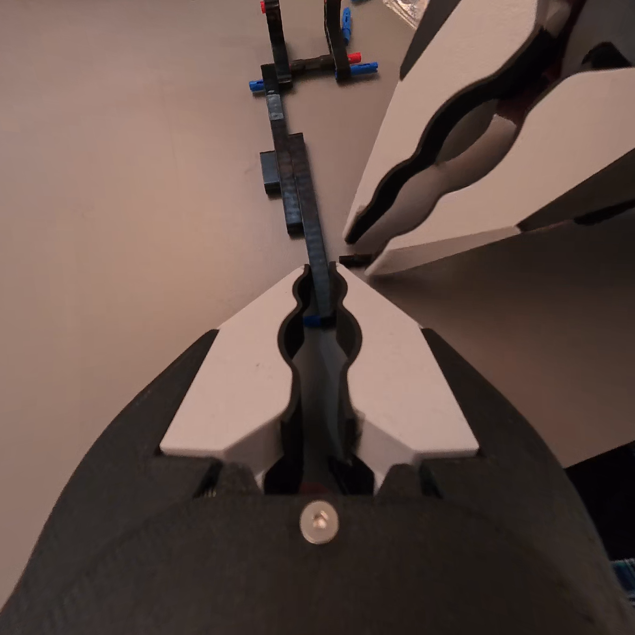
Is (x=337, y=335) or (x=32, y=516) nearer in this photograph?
(x=337, y=335)

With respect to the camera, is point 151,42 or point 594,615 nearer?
point 594,615

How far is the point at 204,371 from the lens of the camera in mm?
82

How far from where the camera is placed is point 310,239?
5.91 inches

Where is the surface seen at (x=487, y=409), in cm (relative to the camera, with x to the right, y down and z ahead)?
(3.8, 2.0, 7.2)

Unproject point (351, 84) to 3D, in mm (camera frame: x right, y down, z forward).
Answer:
(20, -134, 174)

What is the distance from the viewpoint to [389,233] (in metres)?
0.157

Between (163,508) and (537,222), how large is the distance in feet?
0.375

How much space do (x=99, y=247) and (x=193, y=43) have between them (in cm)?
13.6

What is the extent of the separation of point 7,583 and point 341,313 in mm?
171

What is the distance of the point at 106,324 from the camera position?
6.02 inches

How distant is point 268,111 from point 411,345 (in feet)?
0.522

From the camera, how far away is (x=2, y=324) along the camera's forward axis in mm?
154

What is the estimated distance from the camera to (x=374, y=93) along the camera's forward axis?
0.567 feet

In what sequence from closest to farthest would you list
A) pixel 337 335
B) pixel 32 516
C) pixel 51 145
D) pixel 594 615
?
pixel 594 615
pixel 337 335
pixel 32 516
pixel 51 145

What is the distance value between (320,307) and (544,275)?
10.9 centimetres

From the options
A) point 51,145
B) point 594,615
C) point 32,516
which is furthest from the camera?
point 51,145

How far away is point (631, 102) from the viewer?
7.2cm

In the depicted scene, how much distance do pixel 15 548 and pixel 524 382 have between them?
0.224 metres

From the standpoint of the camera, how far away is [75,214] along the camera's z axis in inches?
6.46

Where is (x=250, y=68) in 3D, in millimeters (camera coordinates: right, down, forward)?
(-39, -147, 179)

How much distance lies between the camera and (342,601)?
0.044 m
